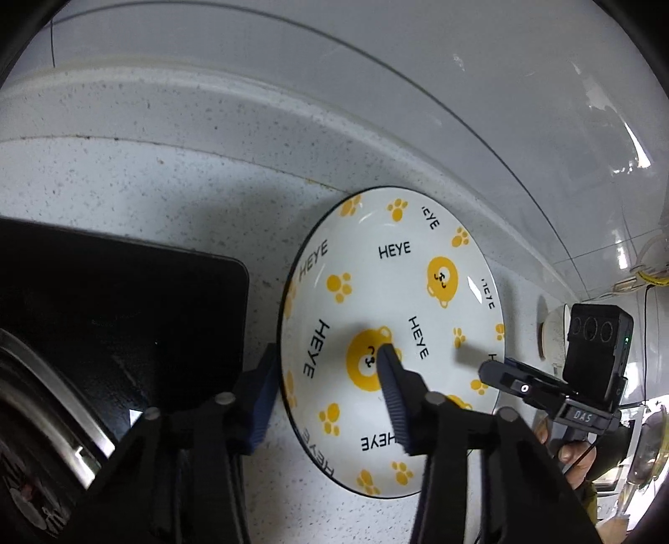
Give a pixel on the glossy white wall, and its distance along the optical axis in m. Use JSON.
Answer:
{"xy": [376, 83], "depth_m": 0.119}

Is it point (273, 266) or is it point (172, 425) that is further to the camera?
point (273, 266)

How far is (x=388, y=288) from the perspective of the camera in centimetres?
18.6

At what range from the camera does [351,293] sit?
0.552ft

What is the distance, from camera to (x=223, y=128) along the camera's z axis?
139 millimetres

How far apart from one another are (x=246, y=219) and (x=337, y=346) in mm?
101

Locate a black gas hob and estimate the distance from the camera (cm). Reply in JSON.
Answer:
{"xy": [117, 301], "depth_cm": 10.9}

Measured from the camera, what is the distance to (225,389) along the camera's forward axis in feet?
0.43

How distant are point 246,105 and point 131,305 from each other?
13.8 cm

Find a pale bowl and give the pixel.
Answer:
(552, 330)

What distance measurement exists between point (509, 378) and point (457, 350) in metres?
0.06

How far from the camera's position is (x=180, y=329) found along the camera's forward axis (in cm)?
12.6

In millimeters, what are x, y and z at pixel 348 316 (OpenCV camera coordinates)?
(11, 22, 164)

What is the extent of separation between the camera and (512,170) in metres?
0.17

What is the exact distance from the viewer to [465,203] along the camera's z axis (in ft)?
0.71

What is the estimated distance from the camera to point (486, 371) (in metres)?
0.17

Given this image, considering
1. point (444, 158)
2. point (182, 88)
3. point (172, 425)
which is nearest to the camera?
point (172, 425)

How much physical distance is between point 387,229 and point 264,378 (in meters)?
0.14

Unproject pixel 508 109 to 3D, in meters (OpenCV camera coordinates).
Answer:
(0.119, -0.116, 0.112)
